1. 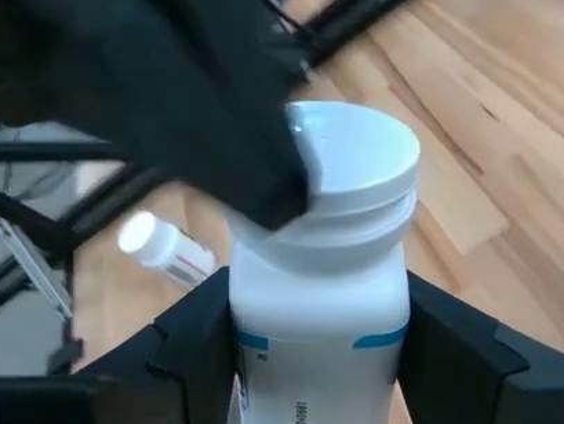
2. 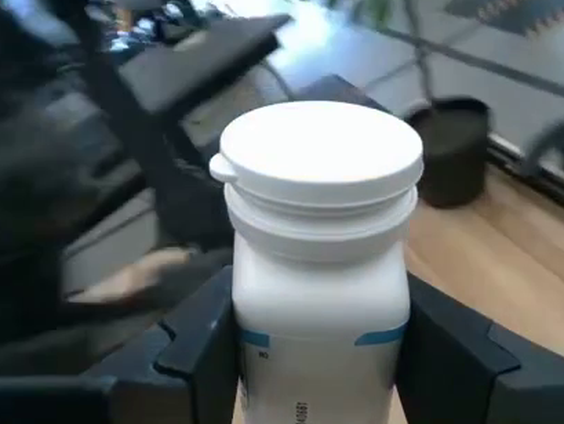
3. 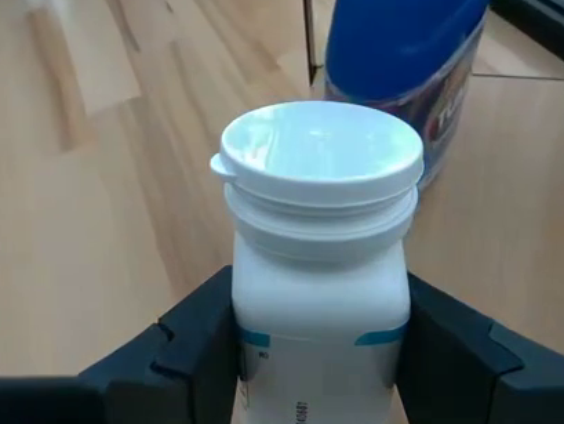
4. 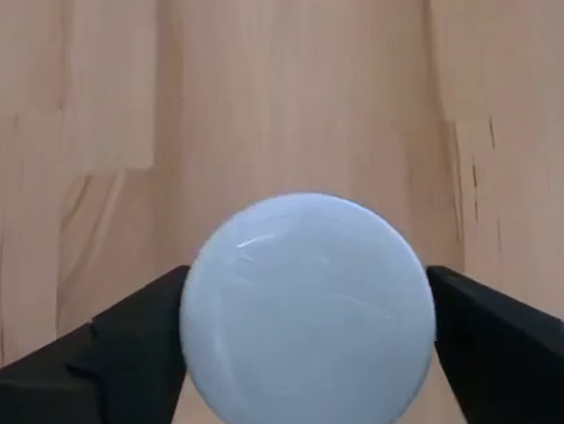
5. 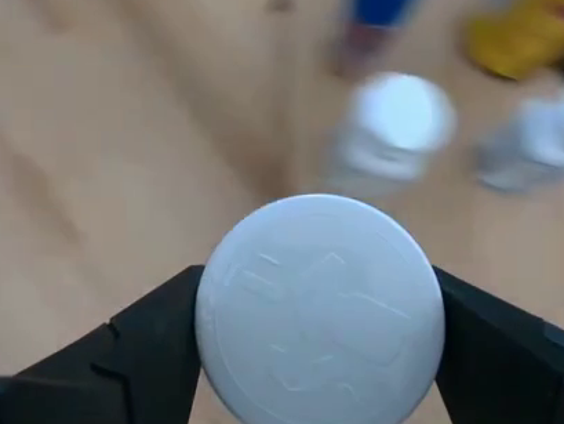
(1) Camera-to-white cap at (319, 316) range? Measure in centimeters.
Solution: 8.6
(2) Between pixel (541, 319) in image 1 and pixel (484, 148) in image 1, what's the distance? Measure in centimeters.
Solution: 15.4
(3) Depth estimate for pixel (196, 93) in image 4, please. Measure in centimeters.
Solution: 22.0
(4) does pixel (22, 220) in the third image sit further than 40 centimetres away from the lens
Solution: no
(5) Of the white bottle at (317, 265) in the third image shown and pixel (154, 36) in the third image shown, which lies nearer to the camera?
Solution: white bottle at (317, 265) in the third image shown
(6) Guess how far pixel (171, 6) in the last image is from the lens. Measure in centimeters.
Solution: 34.8
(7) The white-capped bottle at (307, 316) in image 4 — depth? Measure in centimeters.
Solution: 8.5
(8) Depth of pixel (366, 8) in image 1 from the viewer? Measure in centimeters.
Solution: 56.3
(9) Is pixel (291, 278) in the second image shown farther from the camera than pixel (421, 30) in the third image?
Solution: no
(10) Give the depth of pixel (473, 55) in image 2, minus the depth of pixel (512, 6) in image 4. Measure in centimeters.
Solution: 232.3
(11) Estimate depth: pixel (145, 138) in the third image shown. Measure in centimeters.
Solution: 29.2
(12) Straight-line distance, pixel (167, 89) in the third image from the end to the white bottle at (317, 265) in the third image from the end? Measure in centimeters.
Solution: 27.2
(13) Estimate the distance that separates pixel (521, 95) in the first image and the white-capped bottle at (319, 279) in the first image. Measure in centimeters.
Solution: 39.2
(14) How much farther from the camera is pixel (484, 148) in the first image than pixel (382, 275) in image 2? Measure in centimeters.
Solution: 30.7
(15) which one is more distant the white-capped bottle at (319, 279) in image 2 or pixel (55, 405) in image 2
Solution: white-capped bottle at (319, 279) in image 2
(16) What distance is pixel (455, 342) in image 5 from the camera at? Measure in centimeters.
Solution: 8.7
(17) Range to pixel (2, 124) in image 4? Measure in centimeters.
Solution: 22.4
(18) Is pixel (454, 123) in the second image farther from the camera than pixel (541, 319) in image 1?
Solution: yes
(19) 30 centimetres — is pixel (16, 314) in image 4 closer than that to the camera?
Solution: yes
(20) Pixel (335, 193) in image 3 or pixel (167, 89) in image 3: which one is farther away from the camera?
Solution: pixel (167, 89) in image 3
